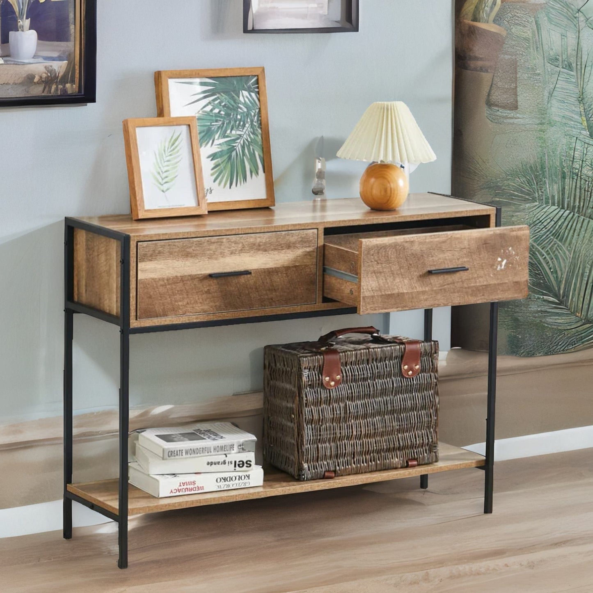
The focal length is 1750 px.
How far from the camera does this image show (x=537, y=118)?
5583 mm

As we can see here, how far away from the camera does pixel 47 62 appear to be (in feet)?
14.2

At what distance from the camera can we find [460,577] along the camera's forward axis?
14.0 feet

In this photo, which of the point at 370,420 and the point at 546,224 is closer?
the point at 370,420

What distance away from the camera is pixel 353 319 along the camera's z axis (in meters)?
5.33

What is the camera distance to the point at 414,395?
4.85 m

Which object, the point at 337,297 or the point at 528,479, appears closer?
the point at 337,297

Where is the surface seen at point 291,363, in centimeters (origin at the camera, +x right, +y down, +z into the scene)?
(-1, 18, 465)

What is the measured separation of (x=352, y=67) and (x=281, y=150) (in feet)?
1.10

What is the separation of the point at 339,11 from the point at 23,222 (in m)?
1.14

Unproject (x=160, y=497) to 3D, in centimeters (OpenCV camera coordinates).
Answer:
(-34, 50, 435)

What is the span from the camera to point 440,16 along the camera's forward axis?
5.25m

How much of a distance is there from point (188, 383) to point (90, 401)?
34cm

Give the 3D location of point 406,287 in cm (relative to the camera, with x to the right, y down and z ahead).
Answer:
(27, -2, 427)

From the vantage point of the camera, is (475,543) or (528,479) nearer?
(475,543)

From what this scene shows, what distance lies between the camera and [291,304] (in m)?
4.39

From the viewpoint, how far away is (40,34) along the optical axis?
4.28 meters

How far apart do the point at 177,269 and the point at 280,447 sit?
0.87m

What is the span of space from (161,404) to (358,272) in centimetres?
95

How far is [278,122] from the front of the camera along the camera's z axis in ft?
16.2

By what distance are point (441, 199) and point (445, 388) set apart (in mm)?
817
